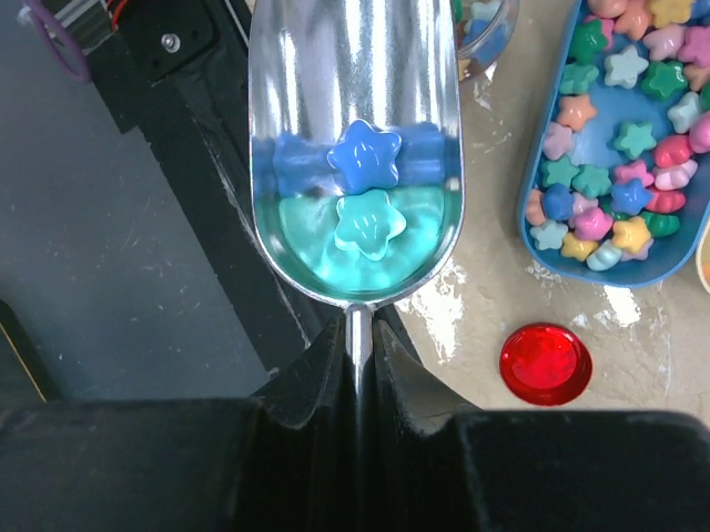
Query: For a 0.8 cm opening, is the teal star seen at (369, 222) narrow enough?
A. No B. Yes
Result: A
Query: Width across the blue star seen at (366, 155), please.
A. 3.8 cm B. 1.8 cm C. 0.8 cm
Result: B
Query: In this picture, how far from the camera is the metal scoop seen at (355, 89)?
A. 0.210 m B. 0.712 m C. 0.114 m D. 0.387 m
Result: C
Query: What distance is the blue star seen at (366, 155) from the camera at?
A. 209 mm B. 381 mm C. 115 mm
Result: C
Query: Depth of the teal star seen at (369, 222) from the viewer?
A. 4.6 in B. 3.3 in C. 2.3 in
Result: A
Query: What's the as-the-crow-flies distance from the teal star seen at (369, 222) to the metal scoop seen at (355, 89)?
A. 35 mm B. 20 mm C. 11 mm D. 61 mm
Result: A
